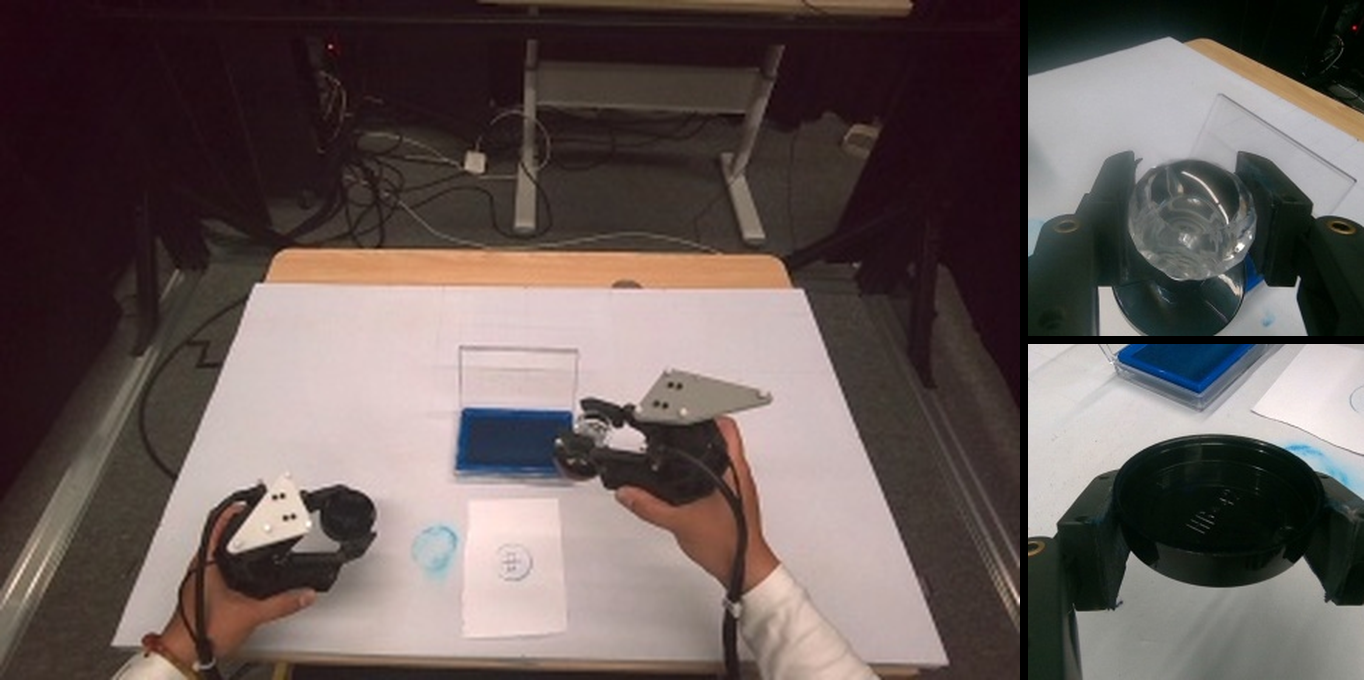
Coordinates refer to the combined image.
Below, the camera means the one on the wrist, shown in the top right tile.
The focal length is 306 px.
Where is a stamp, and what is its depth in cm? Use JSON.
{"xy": [1189, 216], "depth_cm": 8.4}
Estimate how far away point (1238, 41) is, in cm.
148.0
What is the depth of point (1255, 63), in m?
0.582
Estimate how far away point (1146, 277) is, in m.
0.091
